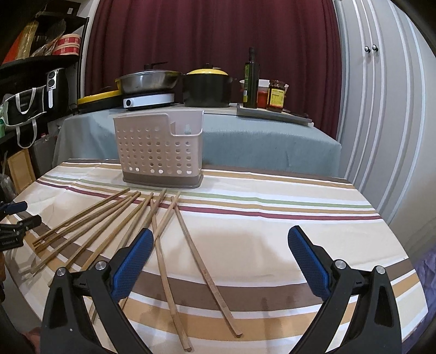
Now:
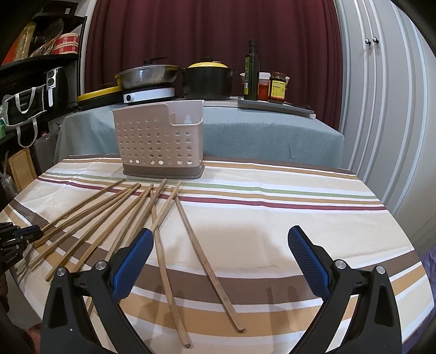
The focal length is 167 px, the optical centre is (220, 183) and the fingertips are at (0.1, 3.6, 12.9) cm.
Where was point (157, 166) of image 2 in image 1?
[156, 174]
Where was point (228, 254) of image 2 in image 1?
[226, 263]
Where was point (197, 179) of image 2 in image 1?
[196, 188]
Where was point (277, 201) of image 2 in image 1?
[274, 211]
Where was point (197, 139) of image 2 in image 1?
[197, 149]
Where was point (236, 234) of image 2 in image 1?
[234, 244]
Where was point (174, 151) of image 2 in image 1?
[174, 161]
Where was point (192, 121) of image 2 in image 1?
[192, 131]
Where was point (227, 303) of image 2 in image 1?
[226, 310]
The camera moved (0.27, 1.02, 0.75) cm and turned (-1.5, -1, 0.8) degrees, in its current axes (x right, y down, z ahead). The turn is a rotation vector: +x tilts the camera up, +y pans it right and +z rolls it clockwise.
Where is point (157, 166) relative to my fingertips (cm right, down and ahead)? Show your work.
Same point in image 1: (156, 174)
Lens distortion: small
Without the rotation = (156, 174) rotated by (1.5, 1, -0.8) degrees = (159, 171)
Parallax in y = 171 - 166 = 5 px, too small to triangulate
Depth by eye ≈ 31.3 cm
Right of the camera ≈ -12.4 cm
Down from the camera ≈ -3.5 cm
From the fingertips = (right, down, depth) - fingertips = (-12.4, -3.5, 31.3) - (0.1, 3.6, 12.9) = (-12.5, -7.1, 18.4) cm
Would the fingertips close on that exact spot? no
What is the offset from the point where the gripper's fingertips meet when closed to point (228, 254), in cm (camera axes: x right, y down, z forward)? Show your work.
Same point in image 1: (226, 263)
Lens distortion: small
Without the rotation = (226, 263) rotated by (1.5, 1, -0.8) degrees = (230, 258)
Parallax in y = 258 - 254 = 4 px, too small to triangulate
Depth by eye ≈ 17.6 cm
Right of the camera ≈ 0.9 cm
Down from the camera ≈ 7.9 cm
From the fingertips = (right, down, depth) - fingertips = (0.9, 7.9, 17.6) - (0.1, 3.6, 12.9) = (0.8, 4.3, 4.7) cm
Would the fingertips close on that exact spot? no
